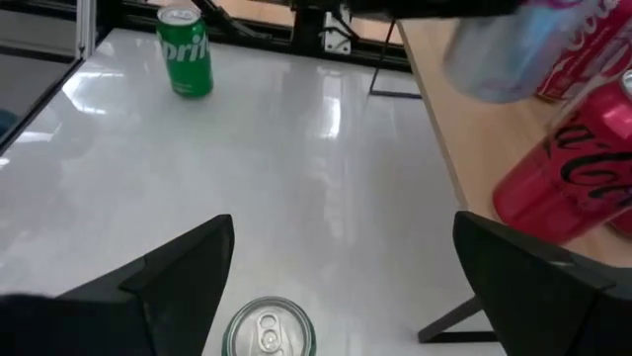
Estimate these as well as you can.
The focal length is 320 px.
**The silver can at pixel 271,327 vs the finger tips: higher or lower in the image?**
lower

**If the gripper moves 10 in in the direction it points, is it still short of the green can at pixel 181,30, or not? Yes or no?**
yes

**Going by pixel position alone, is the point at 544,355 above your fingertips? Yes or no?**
no

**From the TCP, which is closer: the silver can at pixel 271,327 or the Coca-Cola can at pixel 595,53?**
the silver can

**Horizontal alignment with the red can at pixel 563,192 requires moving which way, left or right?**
right

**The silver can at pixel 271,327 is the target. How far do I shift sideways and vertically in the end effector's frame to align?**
left by 1.6 in and down by 4.5 in

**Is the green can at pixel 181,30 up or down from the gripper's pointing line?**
up

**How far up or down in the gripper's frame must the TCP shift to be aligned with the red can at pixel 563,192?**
down by 1.0 in

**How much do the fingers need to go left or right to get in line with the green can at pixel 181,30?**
left by 7.5 in

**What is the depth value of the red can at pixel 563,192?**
about 8.1 in

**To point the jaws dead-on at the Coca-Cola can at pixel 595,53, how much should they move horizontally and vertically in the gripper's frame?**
right by 10.9 in and up by 2.4 in

